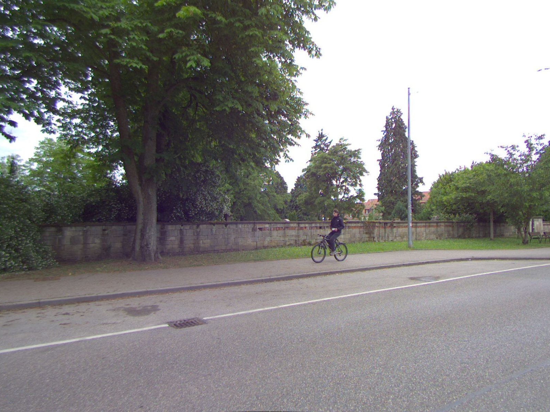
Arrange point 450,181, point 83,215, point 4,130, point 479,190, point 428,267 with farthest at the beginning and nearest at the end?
1. point 479,190
2. point 450,181
3. point 83,215
4. point 428,267
5. point 4,130

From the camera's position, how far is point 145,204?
11.7 m

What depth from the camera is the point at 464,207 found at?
29.3 m

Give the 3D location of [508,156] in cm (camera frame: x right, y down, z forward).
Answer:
(1405, -290, 2063)

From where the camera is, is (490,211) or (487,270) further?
(490,211)

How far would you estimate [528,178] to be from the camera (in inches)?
800

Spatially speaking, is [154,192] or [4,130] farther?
[154,192]

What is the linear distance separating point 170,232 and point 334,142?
147 feet

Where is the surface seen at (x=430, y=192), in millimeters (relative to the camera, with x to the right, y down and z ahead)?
(15126, -1216, 33176)

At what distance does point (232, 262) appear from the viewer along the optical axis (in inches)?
449

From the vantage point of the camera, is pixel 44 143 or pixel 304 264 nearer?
pixel 304 264

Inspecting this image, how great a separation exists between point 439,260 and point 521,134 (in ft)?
40.6

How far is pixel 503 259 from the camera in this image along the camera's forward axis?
13.6m

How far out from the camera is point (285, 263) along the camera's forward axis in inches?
446

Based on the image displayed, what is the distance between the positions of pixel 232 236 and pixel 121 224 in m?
4.75

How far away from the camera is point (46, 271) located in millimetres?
9183

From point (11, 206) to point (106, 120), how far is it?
658cm

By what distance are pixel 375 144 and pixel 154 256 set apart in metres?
51.0

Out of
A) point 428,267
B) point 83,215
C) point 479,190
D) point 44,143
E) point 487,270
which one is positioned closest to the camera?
point 487,270

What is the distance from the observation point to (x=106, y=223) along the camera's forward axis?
12733 mm

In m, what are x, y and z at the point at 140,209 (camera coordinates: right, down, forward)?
(-4.69, 0.11, 11.69)

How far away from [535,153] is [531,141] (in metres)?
0.73

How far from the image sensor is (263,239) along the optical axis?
16.4m
